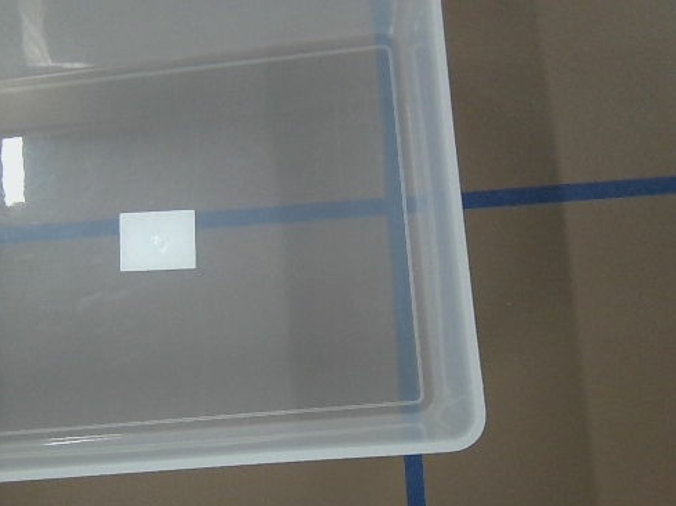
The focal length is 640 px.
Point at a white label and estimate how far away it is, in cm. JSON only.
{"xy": [158, 241], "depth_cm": 37.5}
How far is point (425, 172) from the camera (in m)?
0.362
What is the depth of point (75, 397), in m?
0.372
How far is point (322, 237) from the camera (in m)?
0.367
